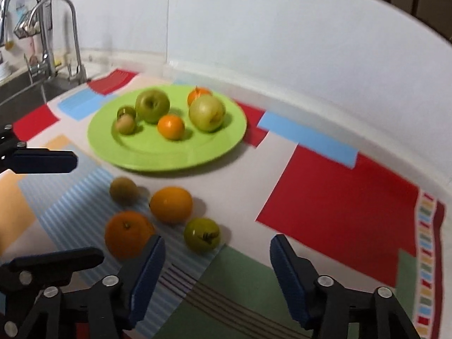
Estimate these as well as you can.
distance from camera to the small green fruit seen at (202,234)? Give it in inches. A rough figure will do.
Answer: 6 in from the camera.
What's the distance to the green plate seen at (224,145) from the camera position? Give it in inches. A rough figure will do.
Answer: 10 in, roughly.
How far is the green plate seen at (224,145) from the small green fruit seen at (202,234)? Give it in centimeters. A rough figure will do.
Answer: Roughly 12 cm in a straight line.
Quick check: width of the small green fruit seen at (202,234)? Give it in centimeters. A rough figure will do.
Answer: 3 cm or so.
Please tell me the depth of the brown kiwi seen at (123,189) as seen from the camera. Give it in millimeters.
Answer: Around 184 mm.
